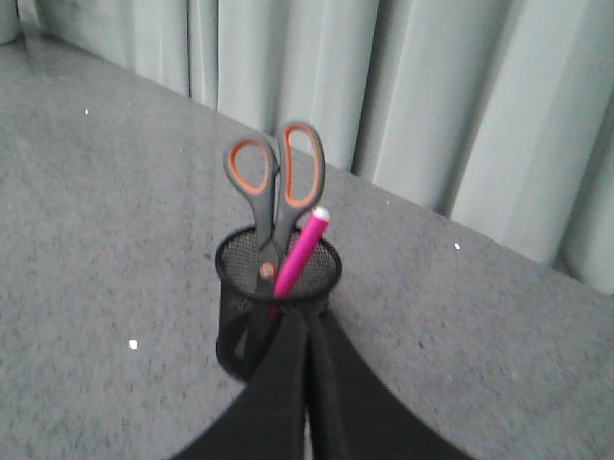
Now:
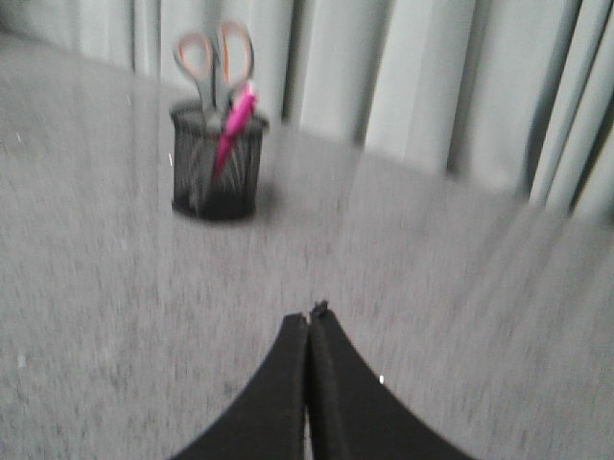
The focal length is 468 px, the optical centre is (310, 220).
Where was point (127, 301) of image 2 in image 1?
out of view
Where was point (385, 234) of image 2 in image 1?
[487, 396]
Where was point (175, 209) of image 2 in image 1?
[219, 358]
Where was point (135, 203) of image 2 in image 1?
[173, 346]
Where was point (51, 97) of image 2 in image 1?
[95, 150]
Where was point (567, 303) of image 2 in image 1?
out of view
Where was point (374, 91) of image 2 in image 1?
[469, 151]
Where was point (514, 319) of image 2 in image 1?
out of view
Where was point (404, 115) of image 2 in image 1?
[508, 191]
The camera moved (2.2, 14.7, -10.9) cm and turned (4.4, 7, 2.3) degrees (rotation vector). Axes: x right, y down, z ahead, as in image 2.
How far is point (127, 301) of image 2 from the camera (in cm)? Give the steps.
Same point in image 1: out of view, so can't triangulate
Estimated depth ≈ 32.8 cm
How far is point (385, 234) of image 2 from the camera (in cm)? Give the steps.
Same point in image 1: (487, 396)
Lens distortion: small
Corrected for the turn = (487, 396) rotated by (-4.4, -7, -2.3) degrees = (436, 424)
Disparity in y = 424 - 234 = 190 px
Pixels from centre = 424 - 220 = 204 px
Depth = (focal length · move down - pixels from centre · move ahead) / disparity = (468 · 14.7 - 204 · (-10.9)) / 190 = (6879.6 - (-2223.6)) / 190 = 9103.2 / 190 = 47.9 cm
